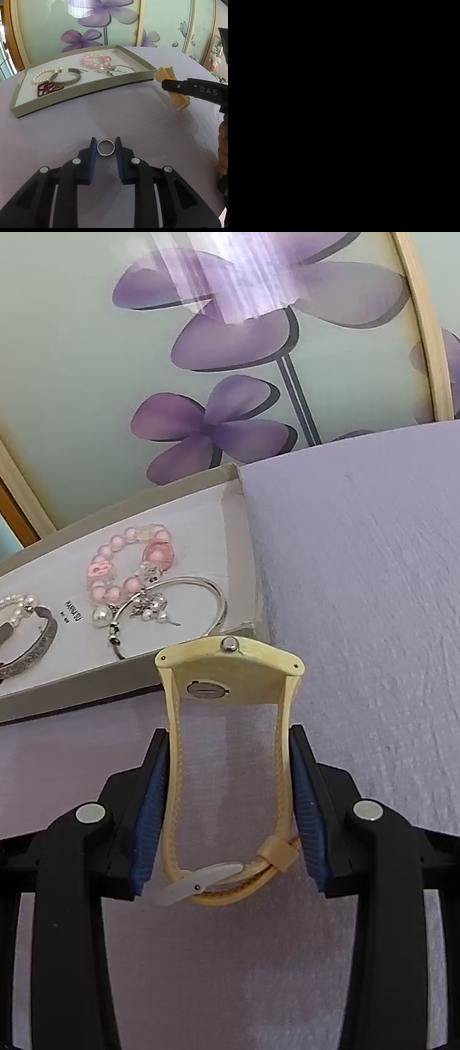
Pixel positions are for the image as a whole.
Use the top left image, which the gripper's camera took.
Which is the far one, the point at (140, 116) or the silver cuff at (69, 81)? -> the silver cuff at (69, 81)
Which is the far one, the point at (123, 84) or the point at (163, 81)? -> the point at (123, 84)
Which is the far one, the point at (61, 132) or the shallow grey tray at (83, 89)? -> the shallow grey tray at (83, 89)
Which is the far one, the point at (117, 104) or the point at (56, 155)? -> the point at (117, 104)
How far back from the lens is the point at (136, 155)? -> 0.120 m
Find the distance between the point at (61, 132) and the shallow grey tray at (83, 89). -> 0.075 m
